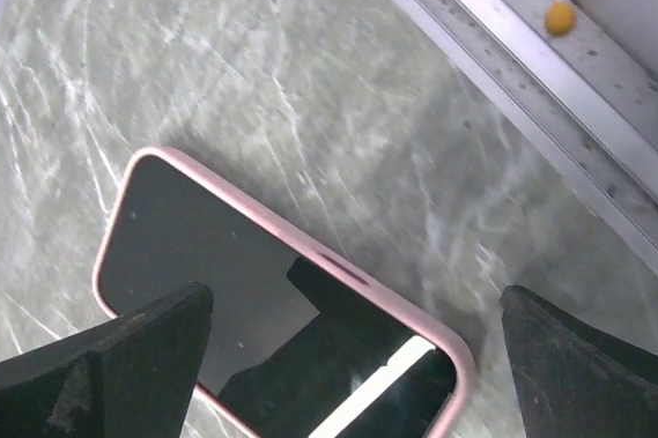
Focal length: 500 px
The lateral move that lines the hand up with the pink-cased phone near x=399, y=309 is 14 mm to the right.
